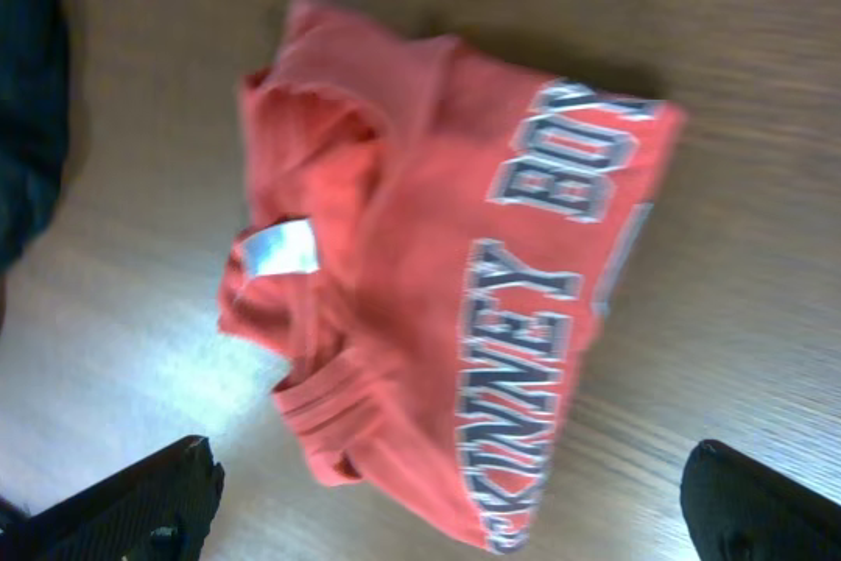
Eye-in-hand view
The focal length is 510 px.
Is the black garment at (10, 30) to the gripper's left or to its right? left
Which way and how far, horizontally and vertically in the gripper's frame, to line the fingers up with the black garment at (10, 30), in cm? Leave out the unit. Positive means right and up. [-28.9, 8.3]
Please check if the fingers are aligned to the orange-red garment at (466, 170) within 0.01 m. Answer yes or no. No
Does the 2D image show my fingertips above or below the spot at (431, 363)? Below
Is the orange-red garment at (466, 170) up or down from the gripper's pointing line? up
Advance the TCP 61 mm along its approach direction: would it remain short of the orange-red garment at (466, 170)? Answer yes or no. Yes
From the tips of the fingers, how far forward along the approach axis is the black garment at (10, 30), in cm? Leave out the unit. 29.1
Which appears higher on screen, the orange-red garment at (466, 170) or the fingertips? The orange-red garment at (466, 170)
